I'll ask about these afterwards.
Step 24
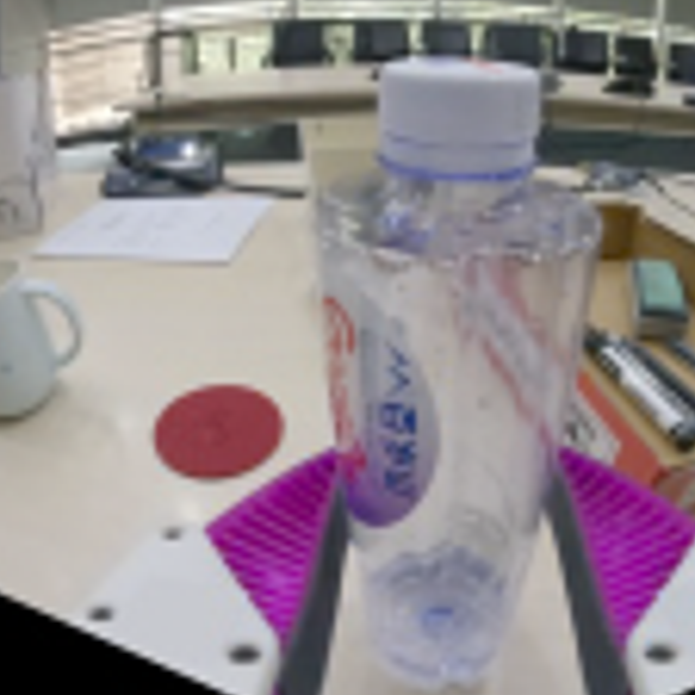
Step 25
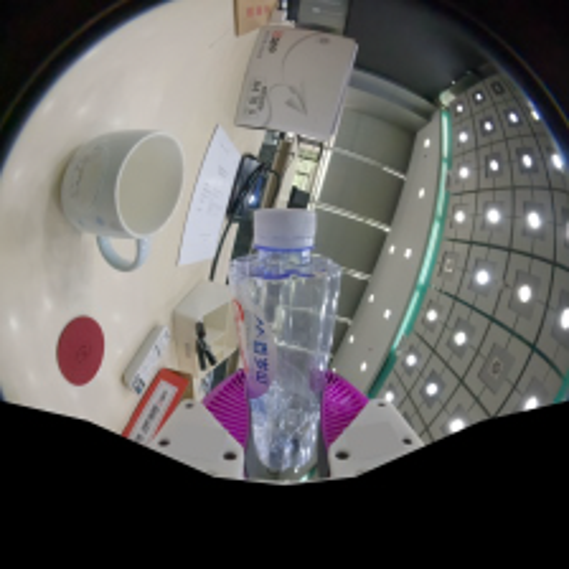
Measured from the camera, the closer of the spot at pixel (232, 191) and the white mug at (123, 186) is the white mug at (123, 186).
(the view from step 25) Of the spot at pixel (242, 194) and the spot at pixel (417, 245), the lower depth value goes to the spot at pixel (242, 194).
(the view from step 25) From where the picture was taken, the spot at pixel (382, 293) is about 450.4 centimeters away.
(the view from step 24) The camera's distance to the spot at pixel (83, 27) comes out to 419.7 centimeters.
